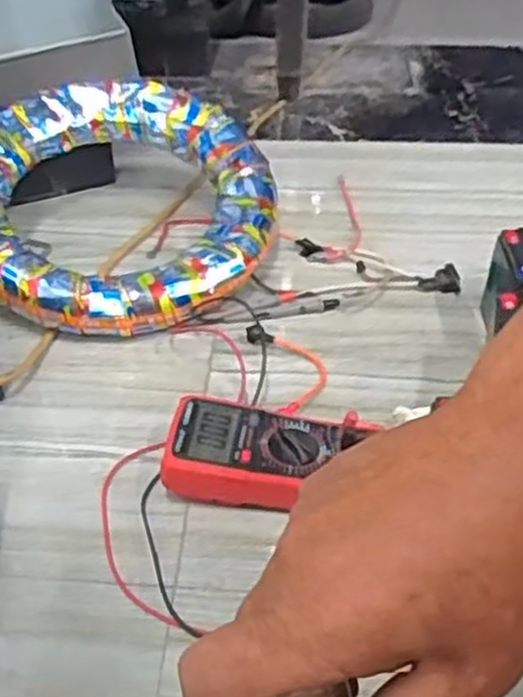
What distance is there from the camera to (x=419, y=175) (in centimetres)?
121.7

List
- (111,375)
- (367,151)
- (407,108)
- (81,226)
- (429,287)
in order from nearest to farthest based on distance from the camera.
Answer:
(111,375)
(429,287)
(81,226)
(367,151)
(407,108)

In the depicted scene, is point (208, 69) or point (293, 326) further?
point (208, 69)

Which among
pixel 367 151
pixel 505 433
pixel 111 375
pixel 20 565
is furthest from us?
pixel 367 151

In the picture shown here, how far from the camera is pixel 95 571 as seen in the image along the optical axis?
0.658 m

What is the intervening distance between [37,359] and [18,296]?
0.074 metres

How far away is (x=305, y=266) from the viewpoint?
1.027 m

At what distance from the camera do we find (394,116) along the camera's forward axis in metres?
1.387

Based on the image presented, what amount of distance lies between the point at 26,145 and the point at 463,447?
0.931m

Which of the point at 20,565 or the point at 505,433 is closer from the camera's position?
the point at 505,433

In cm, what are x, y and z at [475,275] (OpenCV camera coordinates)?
(25.3, -8.1, 99.8)

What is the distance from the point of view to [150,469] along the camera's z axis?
752 mm

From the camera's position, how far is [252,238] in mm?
952

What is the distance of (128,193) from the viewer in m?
1.196

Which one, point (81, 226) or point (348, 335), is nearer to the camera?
point (348, 335)

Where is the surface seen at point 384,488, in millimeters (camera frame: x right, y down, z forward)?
(37, 43, 240)

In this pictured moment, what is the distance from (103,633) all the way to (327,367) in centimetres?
38.6

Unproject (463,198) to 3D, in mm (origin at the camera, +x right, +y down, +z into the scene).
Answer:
(275, -199, 1171)

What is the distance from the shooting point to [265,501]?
2.304 feet

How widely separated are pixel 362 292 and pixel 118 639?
52.5 centimetres

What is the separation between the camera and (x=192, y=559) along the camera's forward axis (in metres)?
0.674

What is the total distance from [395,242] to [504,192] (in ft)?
0.681

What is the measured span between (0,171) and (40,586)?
557mm
